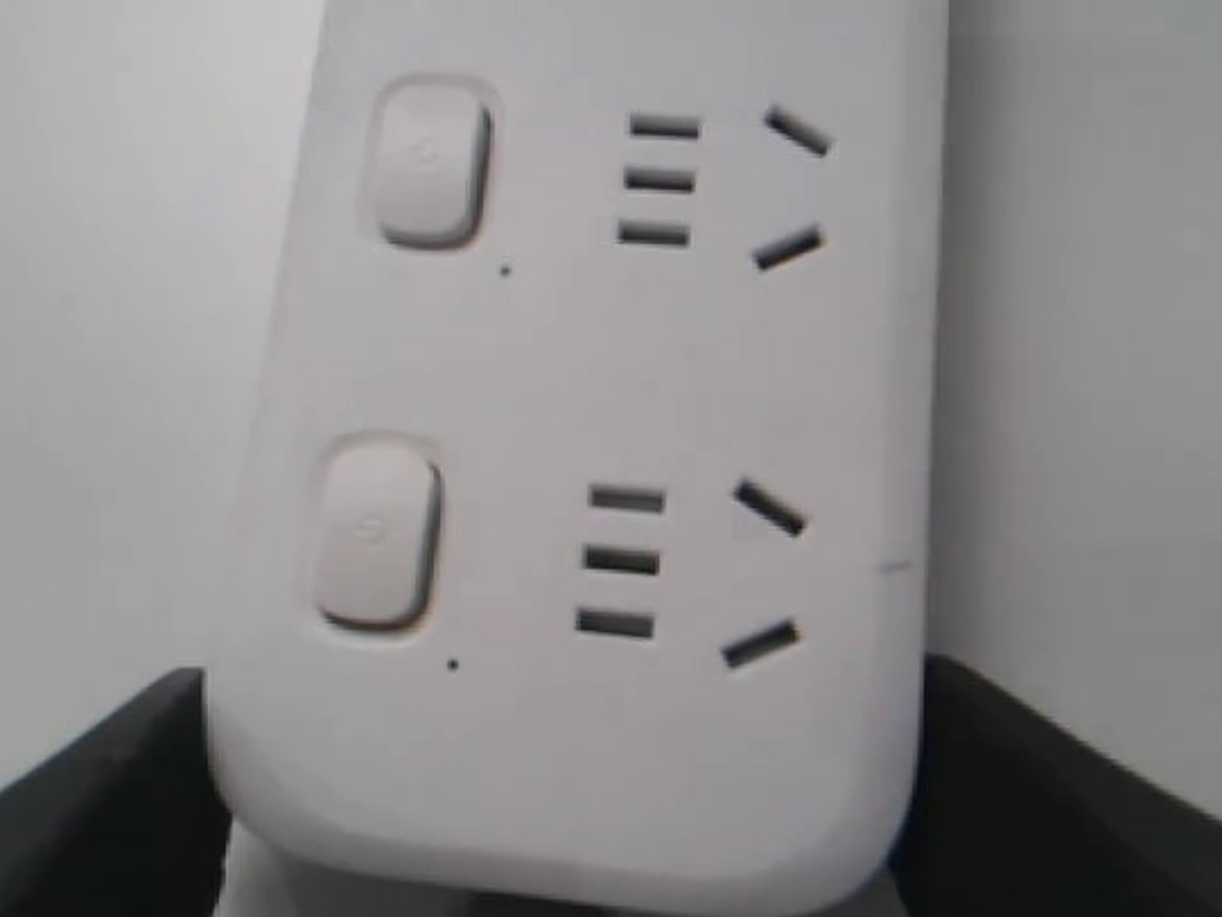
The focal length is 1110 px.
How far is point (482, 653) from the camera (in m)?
0.109
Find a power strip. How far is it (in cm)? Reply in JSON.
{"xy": [574, 615], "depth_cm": 10.9}
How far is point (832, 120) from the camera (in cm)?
12.0
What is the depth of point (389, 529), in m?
0.112
